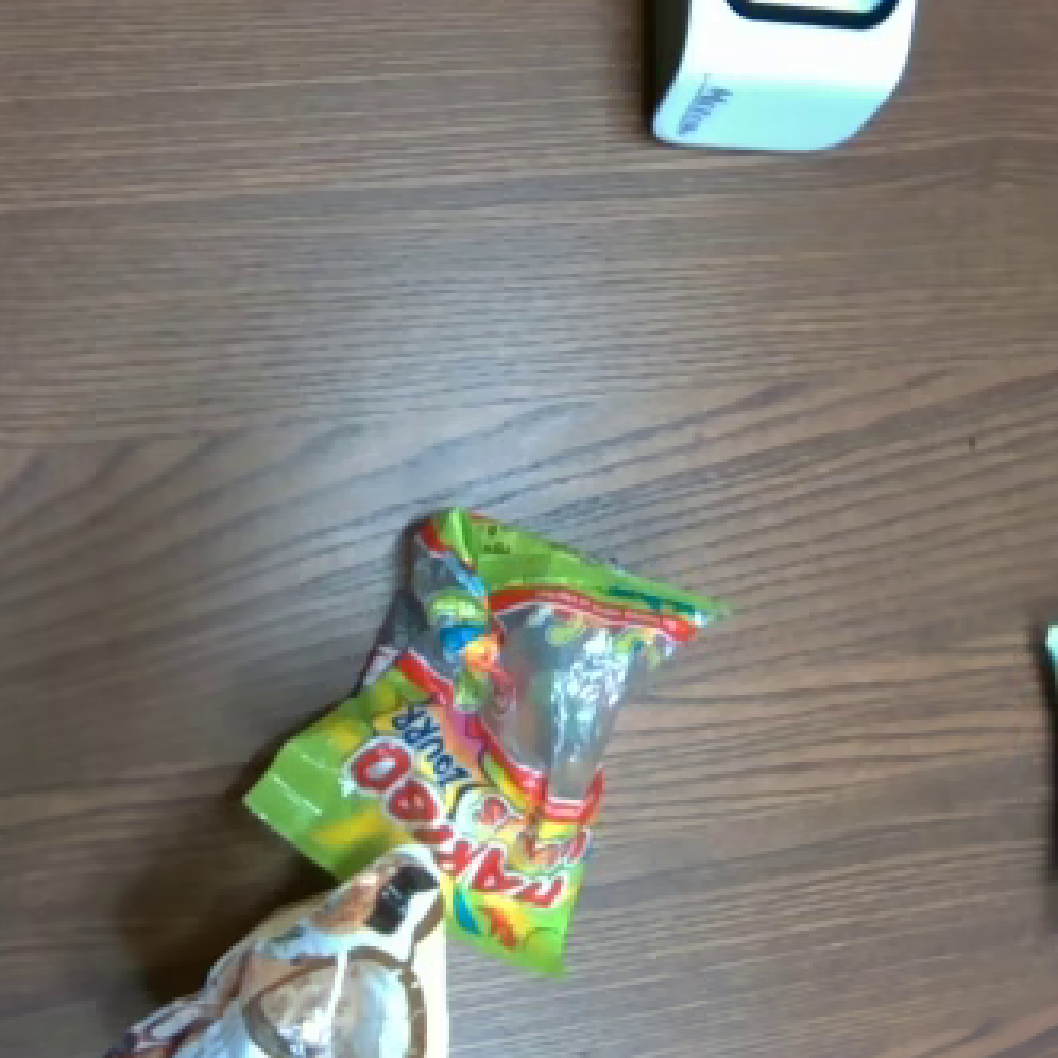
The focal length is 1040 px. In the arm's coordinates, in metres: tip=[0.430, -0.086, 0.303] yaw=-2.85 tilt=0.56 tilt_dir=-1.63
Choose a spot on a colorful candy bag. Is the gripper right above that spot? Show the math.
Colorful candy bag: at (450, 760)
Spot straight below the gripper: (335, 660)
Gap right in the image ≈ 0.039 m
Gap up in the image ≈ -0.033 m
Image right, in the arm's axes = (cos(yaw), sin(yaw)) = (cos(-2.85), sin(-2.85)) = (-0.958, -0.287)
Image up, in the arm's axes = (-sin(yaw), cos(yaw)) = (0.287, -0.958)
Move = gap right * image right + gap up * image up = 0.039 * (-0.958, -0.287) + (-0.033) * (0.287, -0.958) = (-0.047, 0.020) m
New position = tip + move = (0.430, -0.086) + (-0.047, 0.020) = (0.383, -0.066) m
Length of the move = sqrt((-0.047)^2 + 0.020^2) = 0.051 m
Lined up (within 0.02 m)? 0.051 >= 0.02, so no
